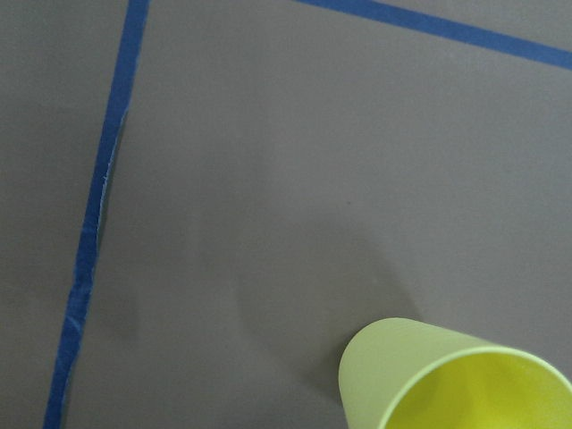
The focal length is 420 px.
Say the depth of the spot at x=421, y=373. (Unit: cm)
14.2 centimetres
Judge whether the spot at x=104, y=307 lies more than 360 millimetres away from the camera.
no
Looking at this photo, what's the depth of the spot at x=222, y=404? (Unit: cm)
20.6 centimetres
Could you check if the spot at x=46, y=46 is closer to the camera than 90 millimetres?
no
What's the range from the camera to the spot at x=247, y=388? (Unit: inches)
8.2 inches
